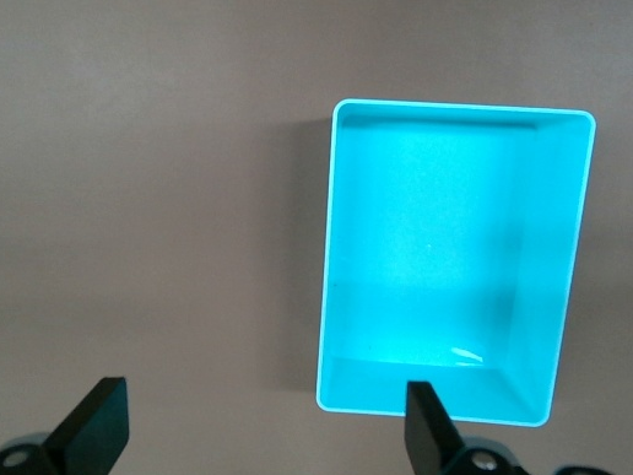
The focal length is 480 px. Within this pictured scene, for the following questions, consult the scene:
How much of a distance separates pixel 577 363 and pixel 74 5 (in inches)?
28.61

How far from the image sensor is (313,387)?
60.8 centimetres

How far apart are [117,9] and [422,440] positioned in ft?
1.83

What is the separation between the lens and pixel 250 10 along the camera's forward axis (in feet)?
1.68

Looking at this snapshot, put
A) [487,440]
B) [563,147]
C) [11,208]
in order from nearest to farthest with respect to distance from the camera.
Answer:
[563,147] → [11,208] → [487,440]

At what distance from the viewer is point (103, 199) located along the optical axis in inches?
22.19

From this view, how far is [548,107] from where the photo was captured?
1.720 ft

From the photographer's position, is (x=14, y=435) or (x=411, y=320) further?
(x=14, y=435)

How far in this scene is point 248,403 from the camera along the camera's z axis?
2.021 ft

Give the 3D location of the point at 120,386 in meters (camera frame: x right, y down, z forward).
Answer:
(-0.059, 0.045, 0.143)

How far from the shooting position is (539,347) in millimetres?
512

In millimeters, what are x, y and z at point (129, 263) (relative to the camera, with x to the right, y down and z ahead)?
(-231, 32, 580)

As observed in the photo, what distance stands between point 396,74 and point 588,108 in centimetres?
21.4

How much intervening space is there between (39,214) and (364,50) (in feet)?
1.43

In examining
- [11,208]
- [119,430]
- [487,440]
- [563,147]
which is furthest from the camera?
[487,440]

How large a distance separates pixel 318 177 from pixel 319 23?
0.17 meters

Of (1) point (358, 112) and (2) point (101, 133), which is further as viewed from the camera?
(2) point (101, 133)

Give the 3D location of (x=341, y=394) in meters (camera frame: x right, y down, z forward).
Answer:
(0.027, 0.172, 0.529)

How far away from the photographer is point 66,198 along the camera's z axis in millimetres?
565

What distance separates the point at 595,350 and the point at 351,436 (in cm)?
31.7

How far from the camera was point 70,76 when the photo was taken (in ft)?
1.75

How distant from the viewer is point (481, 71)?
1.700 ft

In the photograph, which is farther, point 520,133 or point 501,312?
point 501,312
